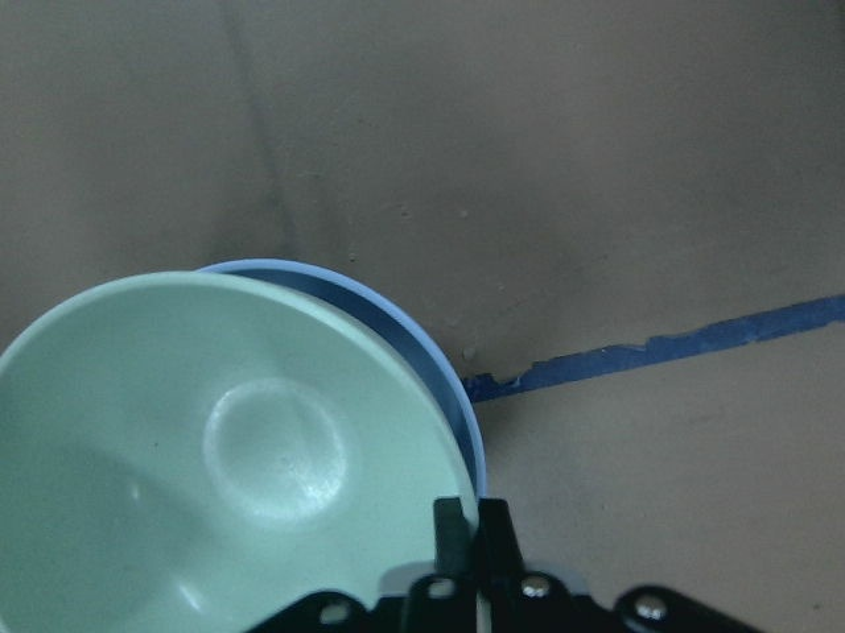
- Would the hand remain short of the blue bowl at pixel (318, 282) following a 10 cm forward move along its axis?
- no
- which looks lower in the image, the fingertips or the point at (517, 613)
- The point at (517, 613) is lower in the image.
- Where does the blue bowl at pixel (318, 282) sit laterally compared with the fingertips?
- I'd say 5.1 cm left.
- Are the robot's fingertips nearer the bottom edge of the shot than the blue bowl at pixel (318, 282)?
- Yes.
